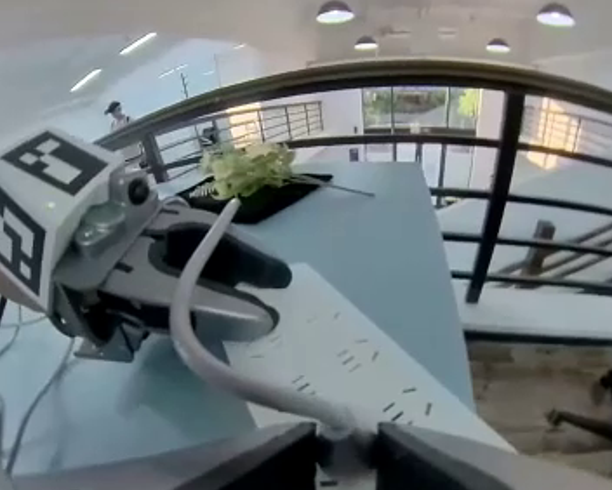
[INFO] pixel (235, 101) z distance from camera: 901 mm
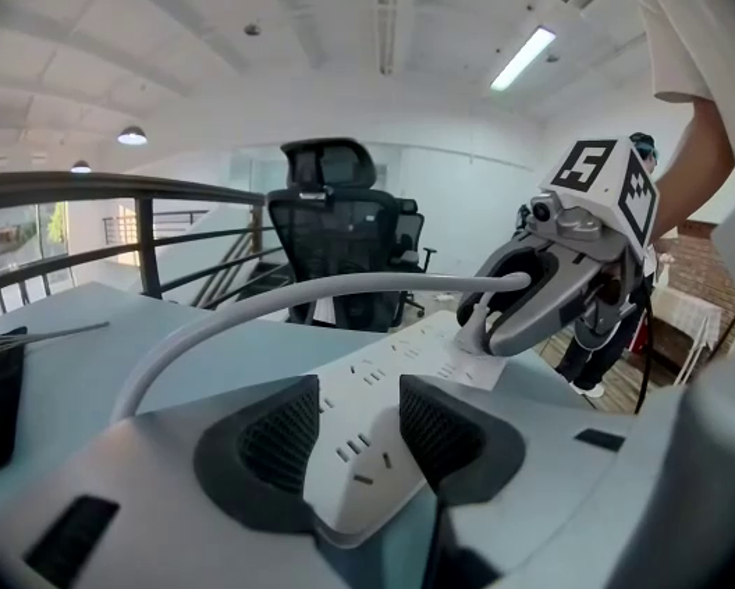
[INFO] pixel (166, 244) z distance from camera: 614 mm
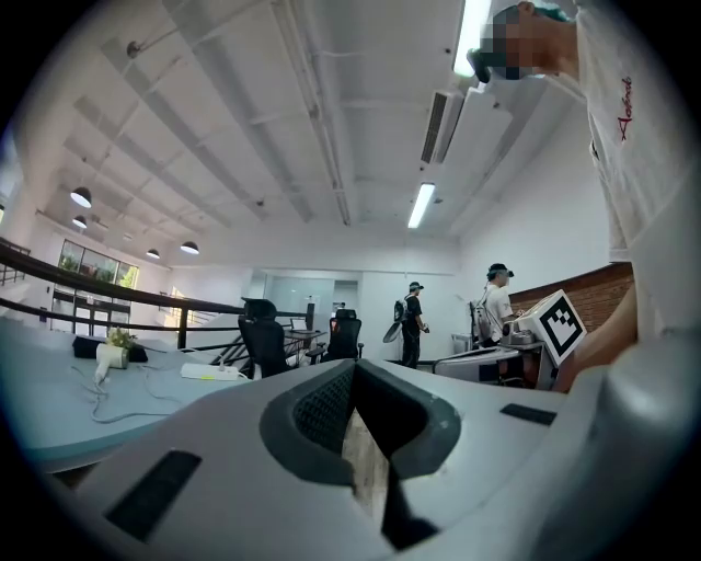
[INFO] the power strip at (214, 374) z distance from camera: 471 mm
